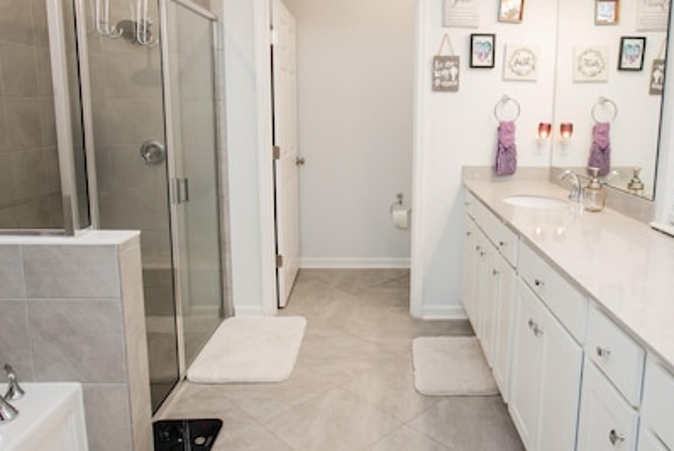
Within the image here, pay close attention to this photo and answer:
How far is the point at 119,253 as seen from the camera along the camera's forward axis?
1731 mm

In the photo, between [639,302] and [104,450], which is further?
[104,450]

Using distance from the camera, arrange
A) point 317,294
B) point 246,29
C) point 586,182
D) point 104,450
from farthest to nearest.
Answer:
point 317,294, point 246,29, point 586,182, point 104,450

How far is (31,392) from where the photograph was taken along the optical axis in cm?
179

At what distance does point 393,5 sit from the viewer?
12.9 ft

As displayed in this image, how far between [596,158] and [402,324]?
1533mm

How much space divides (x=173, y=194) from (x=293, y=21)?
5.90 ft

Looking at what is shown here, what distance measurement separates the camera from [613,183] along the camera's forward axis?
91.5 inches

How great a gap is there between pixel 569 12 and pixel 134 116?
2.32 metres

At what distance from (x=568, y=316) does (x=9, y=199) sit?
2.51 metres

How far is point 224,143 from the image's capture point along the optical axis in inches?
126

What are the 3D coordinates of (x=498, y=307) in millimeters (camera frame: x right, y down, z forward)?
(720, 361, 2250)

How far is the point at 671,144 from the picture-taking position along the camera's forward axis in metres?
1.81

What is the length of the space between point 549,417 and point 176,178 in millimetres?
1999

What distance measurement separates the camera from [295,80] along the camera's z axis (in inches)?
156

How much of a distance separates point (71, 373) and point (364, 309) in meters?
2.00

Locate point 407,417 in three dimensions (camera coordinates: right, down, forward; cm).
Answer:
(32, 84, 231)

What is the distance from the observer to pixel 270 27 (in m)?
3.08

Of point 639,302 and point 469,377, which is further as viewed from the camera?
point 469,377

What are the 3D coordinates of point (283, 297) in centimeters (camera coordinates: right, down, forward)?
(-33, 47, 353)

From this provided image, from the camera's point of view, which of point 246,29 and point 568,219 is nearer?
point 568,219

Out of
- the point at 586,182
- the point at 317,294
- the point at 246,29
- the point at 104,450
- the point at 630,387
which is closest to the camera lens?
the point at 630,387

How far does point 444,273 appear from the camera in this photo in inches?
130
